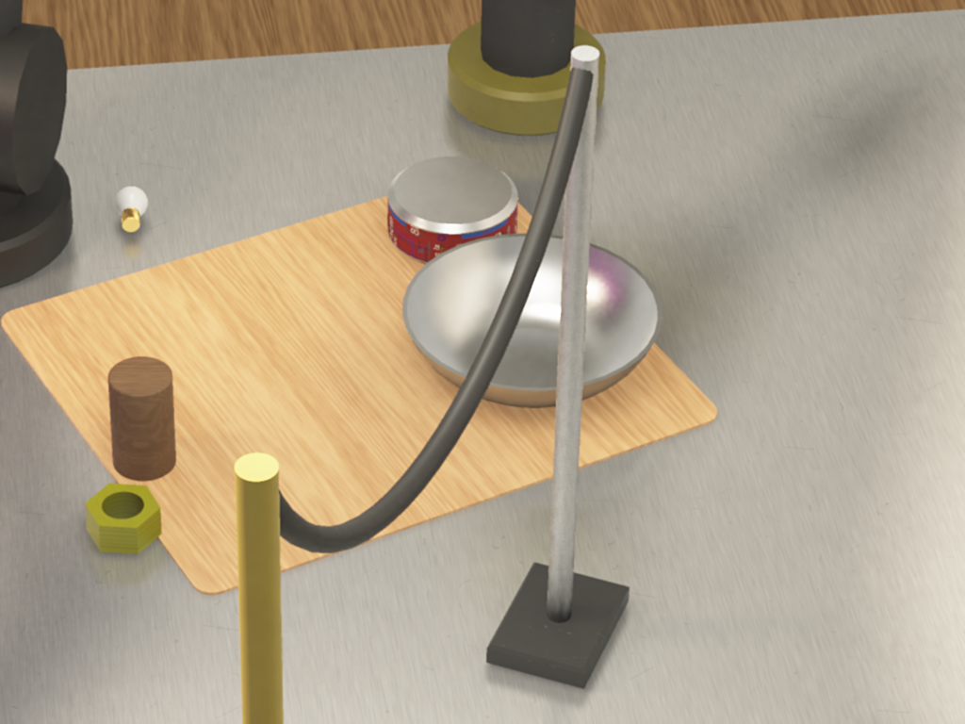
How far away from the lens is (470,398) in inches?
65.36

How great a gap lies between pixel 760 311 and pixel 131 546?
0.456 m

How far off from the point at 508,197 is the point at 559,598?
38.5 centimetres

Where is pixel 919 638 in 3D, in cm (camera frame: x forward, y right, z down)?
(197.1, 24.9, 15.8)

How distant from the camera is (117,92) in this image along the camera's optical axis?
2.394m

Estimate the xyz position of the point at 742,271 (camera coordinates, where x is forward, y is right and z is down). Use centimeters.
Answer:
(224.6, 16.9, -5.9)

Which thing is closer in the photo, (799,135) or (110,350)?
(110,350)

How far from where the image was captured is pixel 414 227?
7.291 ft

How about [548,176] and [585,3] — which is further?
[585,3]

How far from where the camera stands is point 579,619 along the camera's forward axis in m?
1.955

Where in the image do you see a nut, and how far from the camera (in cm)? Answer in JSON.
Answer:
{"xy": [128, 508], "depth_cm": 203.1}

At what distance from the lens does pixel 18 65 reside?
2.141 m

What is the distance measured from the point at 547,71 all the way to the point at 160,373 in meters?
0.446

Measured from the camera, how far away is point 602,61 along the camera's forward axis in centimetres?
237.8

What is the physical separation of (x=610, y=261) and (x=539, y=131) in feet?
0.672

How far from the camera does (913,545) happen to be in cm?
203.5

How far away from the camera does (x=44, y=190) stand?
2.239m

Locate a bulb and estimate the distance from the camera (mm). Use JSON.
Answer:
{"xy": [131, 206], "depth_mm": 2259}

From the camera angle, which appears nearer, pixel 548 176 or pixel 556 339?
pixel 548 176
